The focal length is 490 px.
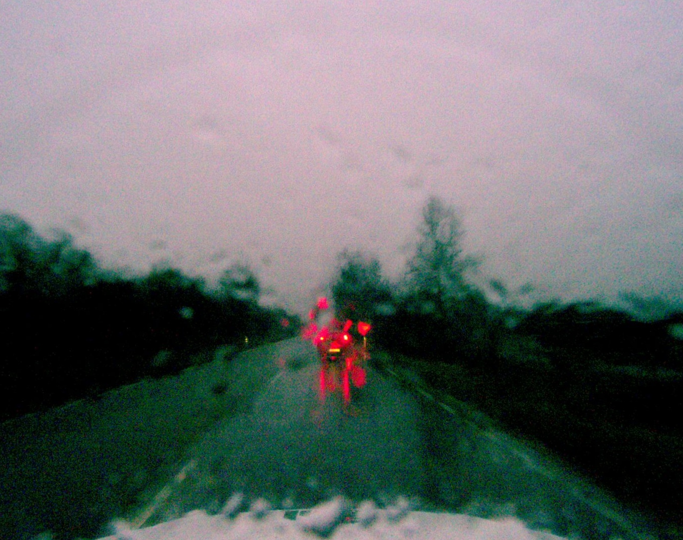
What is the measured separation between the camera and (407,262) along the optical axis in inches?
1329

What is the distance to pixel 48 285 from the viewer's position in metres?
18.8

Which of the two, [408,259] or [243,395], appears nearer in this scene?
[243,395]

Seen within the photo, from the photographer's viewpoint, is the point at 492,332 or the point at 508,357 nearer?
the point at 508,357

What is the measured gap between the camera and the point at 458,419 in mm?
7984

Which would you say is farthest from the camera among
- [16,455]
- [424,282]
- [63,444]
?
[424,282]

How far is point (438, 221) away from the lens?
32.4 metres

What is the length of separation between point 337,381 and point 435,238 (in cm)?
1368

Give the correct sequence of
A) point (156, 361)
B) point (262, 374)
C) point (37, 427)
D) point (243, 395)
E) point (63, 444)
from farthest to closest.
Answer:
point (156, 361), point (262, 374), point (243, 395), point (37, 427), point (63, 444)

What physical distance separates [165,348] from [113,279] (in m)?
4.67

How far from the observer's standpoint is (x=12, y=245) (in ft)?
62.8

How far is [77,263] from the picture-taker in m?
21.5

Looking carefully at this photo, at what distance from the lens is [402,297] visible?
46.0 meters

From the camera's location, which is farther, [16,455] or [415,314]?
[415,314]

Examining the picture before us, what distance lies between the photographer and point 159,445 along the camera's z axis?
6209mm

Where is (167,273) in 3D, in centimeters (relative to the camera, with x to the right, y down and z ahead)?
(-1164, 31, 3212)

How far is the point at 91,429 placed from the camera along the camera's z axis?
715 cm

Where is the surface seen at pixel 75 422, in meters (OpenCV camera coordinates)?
(-4.49, 2.53, 7.76)

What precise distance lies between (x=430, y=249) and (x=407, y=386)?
20.0 meters

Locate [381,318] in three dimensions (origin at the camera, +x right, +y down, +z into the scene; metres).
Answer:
(3.81, 4.85, 48.01)

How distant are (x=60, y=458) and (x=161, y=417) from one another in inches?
99.9

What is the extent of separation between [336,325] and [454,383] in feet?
35.0

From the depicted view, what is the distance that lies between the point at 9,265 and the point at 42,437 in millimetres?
16395
